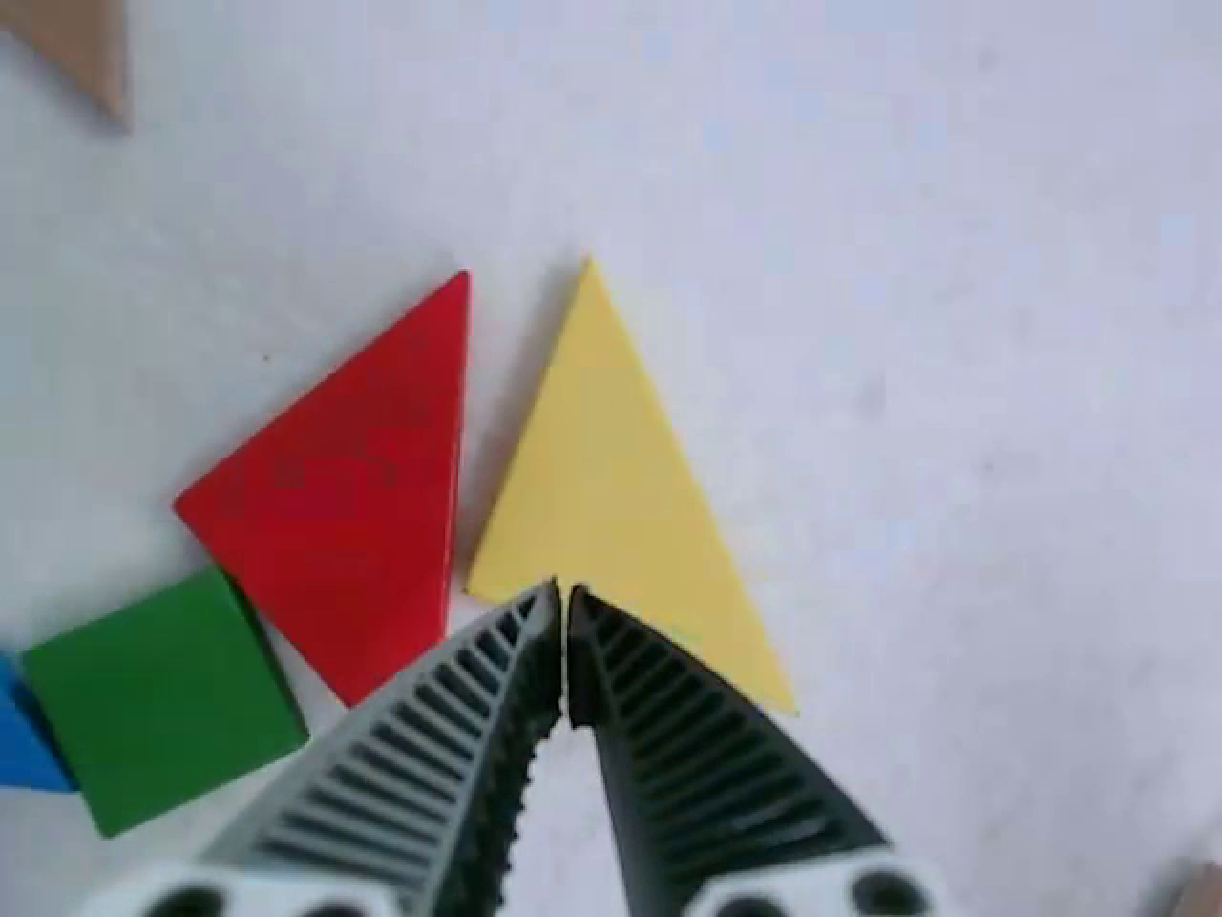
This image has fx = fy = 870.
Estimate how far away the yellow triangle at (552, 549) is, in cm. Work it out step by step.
Actual size ≈ 4.4 cm
Edges: (468, 588), (697, 483)
Size in pixels = √((697 − 468)² + (588 − 483)²) = 252 px
Depth = focal length × actual size ÷ size in pixels = 870 × 4.4 ÷ 252 = 15.2 cm
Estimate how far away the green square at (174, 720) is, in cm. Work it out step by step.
Actual size ≈ 3.2 cm
Edges: (124, 610), (207, 791)
Size in pixels = √((207 − 124)² + (791 − 610)²) = 199 px
Depth = focal length × actual size ÷ size in pixels = 870 × 3.2 ÷ 199 = 14.0 cm
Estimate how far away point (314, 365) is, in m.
0.156
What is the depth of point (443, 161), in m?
0.160
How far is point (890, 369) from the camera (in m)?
0.168
